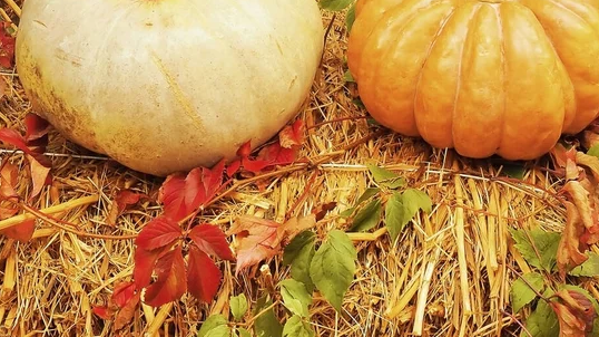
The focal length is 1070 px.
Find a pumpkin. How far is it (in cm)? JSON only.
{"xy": [169, 42], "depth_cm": 131.4}
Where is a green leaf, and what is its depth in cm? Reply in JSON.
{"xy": [334, 267], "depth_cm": 123.3}
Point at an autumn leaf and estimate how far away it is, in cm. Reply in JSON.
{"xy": [167, 279], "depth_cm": 123.0}
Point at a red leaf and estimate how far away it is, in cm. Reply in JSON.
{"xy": [202, 276], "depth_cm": 123.6}
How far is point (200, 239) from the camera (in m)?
1.248
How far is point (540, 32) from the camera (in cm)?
133.4
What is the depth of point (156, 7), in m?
1.338
